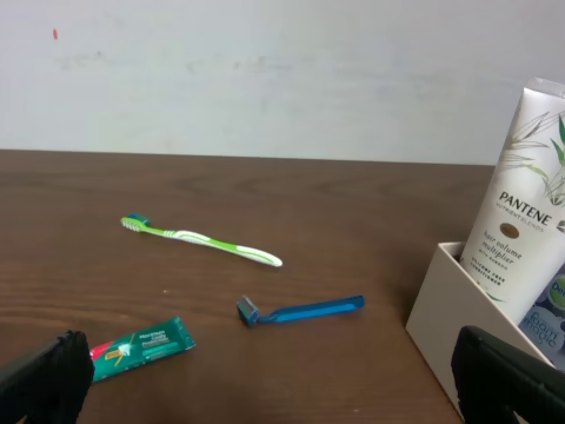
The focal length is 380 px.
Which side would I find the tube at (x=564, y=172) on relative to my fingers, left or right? right
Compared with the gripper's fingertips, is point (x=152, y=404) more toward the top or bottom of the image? bottom
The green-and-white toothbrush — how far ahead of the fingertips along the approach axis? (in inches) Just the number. 12.0
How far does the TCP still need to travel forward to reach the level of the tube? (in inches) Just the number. 5.1
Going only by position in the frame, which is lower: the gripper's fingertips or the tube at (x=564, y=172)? the gripper's fingertips
